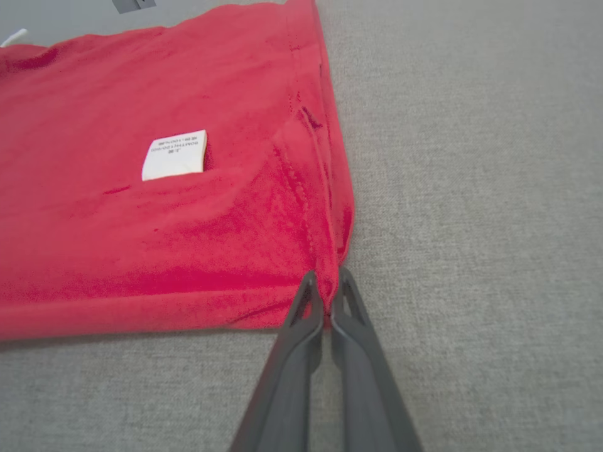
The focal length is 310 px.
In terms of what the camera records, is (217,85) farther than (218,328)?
Yes

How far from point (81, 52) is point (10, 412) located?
23.8cm

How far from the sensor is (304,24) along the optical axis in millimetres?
199

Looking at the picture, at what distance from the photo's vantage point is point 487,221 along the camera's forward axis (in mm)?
110

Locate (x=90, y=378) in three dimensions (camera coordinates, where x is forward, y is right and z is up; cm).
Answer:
(10.7, -7.3, -5.3)

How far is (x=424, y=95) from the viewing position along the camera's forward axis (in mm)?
156

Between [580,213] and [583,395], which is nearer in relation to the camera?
[583,395]

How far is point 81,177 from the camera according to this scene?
15.9cm

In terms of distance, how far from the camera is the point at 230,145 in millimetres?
149

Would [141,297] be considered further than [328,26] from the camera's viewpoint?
No

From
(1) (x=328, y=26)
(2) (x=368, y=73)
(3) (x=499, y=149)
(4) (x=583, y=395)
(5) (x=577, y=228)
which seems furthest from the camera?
(1) (x=328, y=26)

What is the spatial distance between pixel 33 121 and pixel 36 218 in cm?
9.0

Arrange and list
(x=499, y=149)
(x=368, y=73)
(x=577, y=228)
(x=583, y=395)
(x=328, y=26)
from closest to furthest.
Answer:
(x=583, y=395) → (x=577, y=228) → (x=499, y=149) → (x=368, y=73) → (x=328, y=26)

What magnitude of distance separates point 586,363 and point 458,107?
0.12m

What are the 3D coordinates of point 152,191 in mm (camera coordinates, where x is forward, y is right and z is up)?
(138, -63, 15)

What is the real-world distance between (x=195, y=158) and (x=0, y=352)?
10.7cm

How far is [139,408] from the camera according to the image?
0.320ft

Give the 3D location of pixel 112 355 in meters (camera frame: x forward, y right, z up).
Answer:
(0.111, -0.067, -0.046)

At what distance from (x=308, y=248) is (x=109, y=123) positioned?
0.469 feet

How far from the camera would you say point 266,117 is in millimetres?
155

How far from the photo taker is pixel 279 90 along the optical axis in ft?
0.55

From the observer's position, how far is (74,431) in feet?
0.32

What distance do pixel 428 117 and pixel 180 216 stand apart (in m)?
0.12
